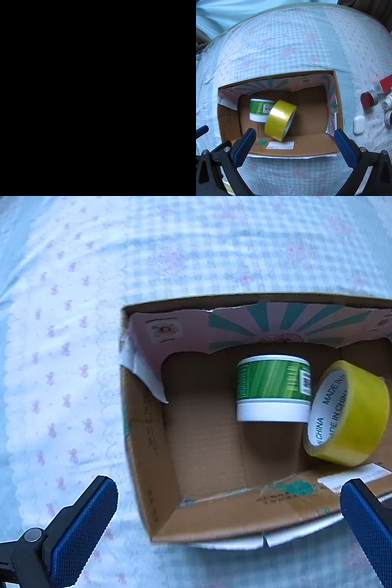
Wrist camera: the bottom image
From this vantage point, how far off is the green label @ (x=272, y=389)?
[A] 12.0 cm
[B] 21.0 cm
B
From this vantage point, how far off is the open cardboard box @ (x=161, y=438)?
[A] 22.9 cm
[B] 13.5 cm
A
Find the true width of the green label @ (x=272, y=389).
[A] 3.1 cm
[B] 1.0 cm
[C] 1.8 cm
A
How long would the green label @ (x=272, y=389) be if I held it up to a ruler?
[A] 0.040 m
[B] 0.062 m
B
